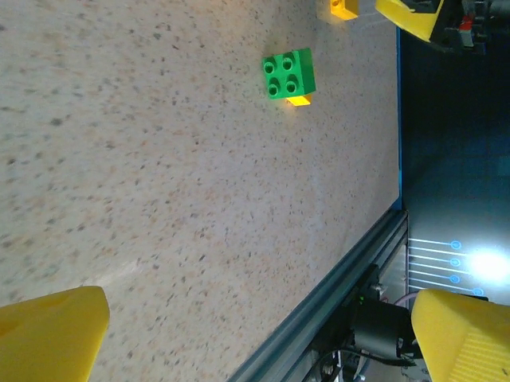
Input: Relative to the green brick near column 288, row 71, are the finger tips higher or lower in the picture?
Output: Lower.
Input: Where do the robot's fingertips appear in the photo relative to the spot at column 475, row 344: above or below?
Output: Above.
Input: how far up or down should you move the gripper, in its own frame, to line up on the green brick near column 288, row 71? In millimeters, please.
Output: 48 mm up.
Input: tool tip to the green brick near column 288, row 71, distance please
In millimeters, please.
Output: 179 mm.
